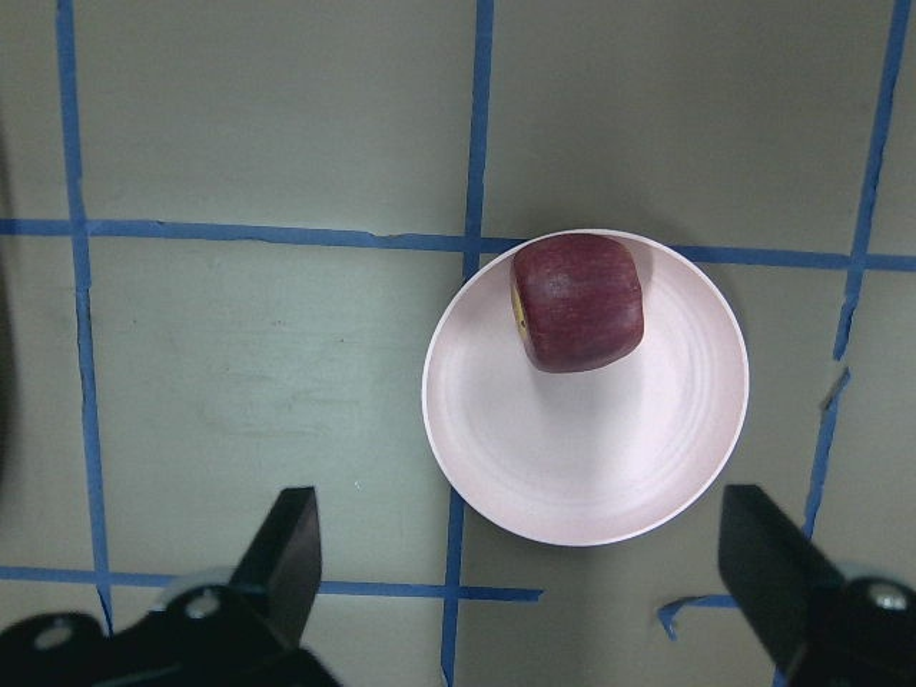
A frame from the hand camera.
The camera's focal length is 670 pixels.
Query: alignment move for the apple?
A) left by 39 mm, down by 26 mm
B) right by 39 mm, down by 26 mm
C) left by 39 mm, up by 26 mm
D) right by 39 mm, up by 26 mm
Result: D
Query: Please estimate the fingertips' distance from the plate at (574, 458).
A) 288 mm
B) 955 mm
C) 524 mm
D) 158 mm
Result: A
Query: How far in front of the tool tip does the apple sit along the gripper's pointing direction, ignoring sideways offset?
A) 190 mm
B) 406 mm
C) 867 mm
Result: A
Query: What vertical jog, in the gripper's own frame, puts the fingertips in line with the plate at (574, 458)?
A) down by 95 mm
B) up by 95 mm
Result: A
